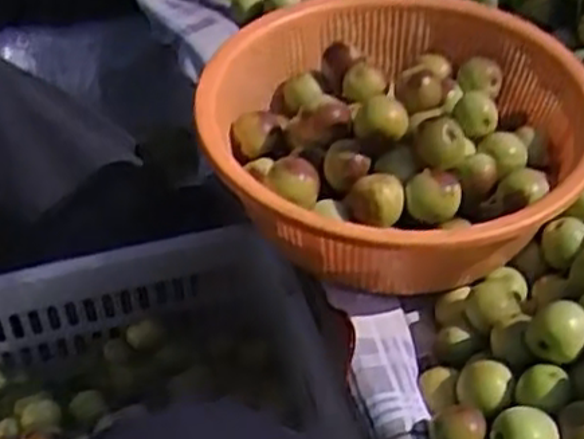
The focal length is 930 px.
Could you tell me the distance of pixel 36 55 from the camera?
1332 millimetres

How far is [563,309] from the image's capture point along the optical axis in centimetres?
51.7

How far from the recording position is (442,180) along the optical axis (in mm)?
574

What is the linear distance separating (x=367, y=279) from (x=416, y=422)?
0.105 m

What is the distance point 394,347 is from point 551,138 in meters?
0.204

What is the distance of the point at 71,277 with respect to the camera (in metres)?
0.832

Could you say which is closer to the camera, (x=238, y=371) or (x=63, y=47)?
(x=238, y=371)

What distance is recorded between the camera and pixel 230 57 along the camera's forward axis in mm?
667

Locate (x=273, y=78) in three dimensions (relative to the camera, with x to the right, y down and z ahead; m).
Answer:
(-0.014, -0.107, 0.712)

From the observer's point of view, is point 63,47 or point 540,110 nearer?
point 540,110

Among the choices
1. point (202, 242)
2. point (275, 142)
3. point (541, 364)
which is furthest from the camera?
point (202, 242)

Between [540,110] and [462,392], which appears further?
[540,110]

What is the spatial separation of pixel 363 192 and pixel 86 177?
0.364 meters

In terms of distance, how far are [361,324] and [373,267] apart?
0.131 feet

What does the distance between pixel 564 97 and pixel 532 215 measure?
0.576 feet

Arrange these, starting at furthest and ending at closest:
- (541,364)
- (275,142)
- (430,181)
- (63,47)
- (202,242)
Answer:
(63,47) > (202,242) > (275,142) > (430,181) > (541,364)

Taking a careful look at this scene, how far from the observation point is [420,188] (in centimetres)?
57.2

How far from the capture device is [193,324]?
34.71 inches

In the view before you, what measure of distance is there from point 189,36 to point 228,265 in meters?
0.253

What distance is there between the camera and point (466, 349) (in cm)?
56.9

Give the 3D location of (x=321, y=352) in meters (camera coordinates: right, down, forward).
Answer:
(0.024, 0.106, 0.736)

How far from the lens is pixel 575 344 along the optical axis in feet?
1.688

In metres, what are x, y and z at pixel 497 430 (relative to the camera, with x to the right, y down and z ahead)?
(0.110, 0.113, 0.488)
